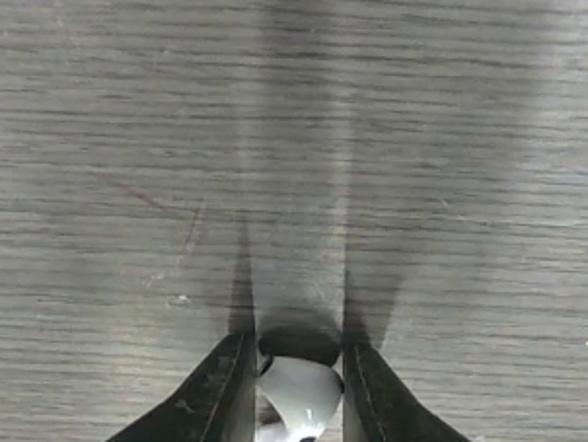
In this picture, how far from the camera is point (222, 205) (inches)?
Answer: ~4.9 inches.
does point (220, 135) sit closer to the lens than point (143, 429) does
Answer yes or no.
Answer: No.
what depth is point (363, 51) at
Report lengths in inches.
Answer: ~4.2 inches.
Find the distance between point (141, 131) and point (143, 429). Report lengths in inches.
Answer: ~1.8 inches.
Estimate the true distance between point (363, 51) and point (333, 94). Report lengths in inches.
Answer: ~0.3 inches.
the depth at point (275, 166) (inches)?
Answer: ~4.7 inches.
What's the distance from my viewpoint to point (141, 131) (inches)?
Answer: ~4.6 inches.
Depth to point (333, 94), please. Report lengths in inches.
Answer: ~4.3 inches.
